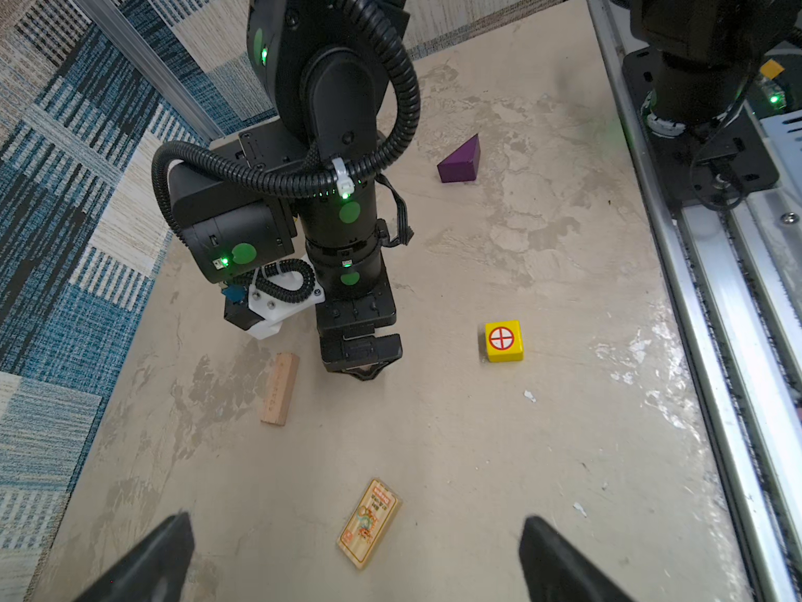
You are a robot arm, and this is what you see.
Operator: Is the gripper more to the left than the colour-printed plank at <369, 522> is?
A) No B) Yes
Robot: B
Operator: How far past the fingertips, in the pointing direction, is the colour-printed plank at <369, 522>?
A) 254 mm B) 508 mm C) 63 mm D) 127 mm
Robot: D
